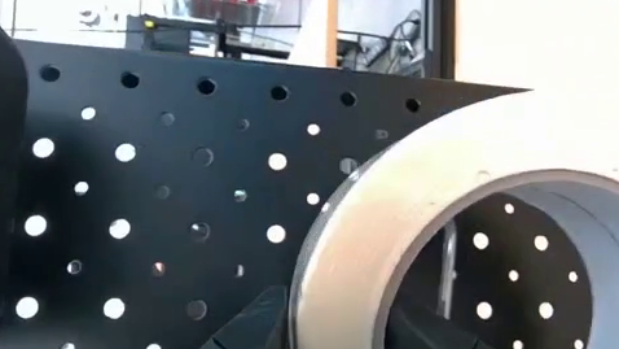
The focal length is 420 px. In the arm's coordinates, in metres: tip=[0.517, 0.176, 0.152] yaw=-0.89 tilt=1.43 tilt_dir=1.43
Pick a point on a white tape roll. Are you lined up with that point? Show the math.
White tape roll: at (490, 254)
Spot straight below the gripper: (338, 305)
Offset right in the picture ≈ -0.015 m, after correcting for the viewing angle (in raw pixels, the point is right of the landing spot)
Offset up in the picture ≈ 0.025 m
Picture right, in the arm's axes = (cos(yaw), sin(yaw)) = (cos(-0.89), sin(-0.89)) = (0.629, -0.777)
Picture up, in the arm's axes = (-sin(yaw), cos(yaw)) = (0.777, 0.629)
Move = offset right * picture right + offset up * picture up = -0.015 * (0.629, -0.777) + 0.025 * (0.777, 0.629) = (0.010, 0.027) m
Goal = tip + move = (0.517, 0.176) + (0.010, 0.027) = (0.527, 0.203) m
Distance to move = sqrt(0.010^2 + 0.027^2) = 0.029 m
Lined up (within 0.02 m)? 0.029 >= 0.02, so no
